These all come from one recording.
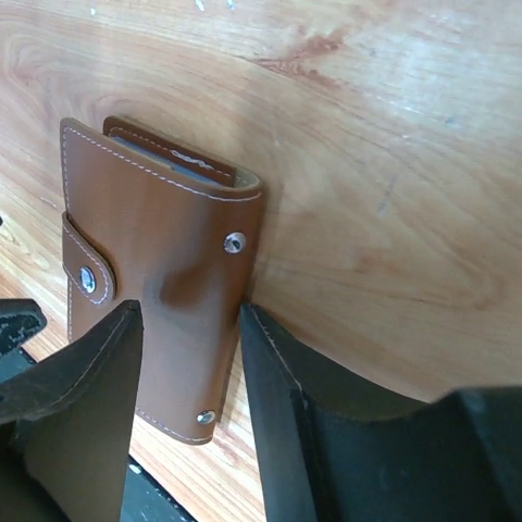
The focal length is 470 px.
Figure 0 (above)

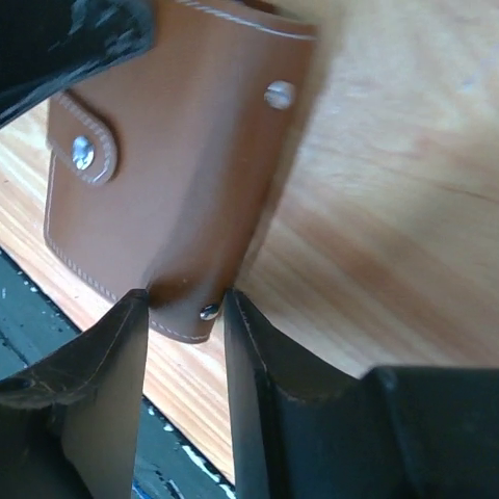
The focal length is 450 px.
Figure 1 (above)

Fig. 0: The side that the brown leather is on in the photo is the left.
